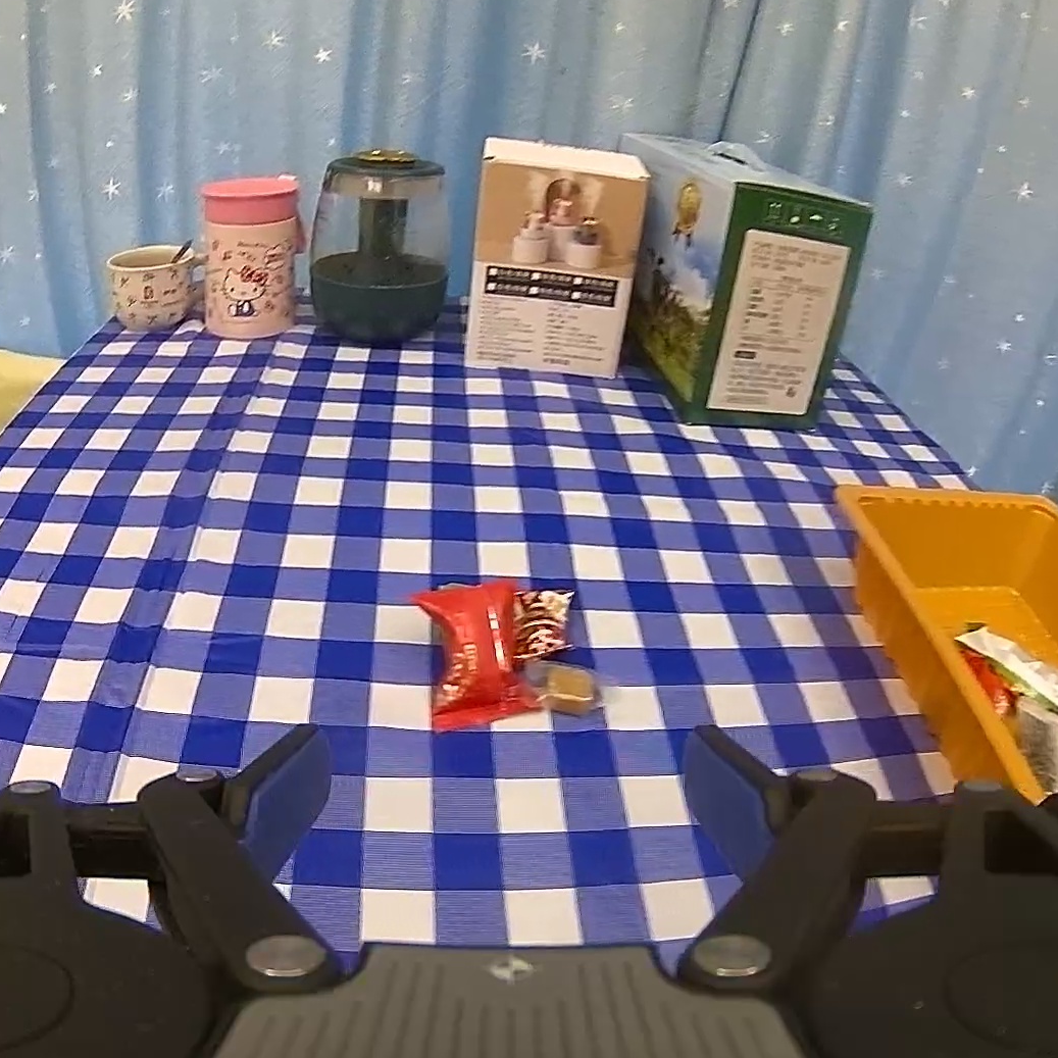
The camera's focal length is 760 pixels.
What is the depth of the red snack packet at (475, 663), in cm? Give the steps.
Real size: about 6.6 cm
Opposite edges: (459, 586), (487, 722)
Size in pixels = sqrt((487 - 459)^2 + (722 - 586)^2) = 139 px
Depth = focal length * real size / size in pixels = 760 * 6.6 / 139 = 36.1 cm
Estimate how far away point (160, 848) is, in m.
0.076
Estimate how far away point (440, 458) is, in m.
0.521
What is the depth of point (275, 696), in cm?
34.7
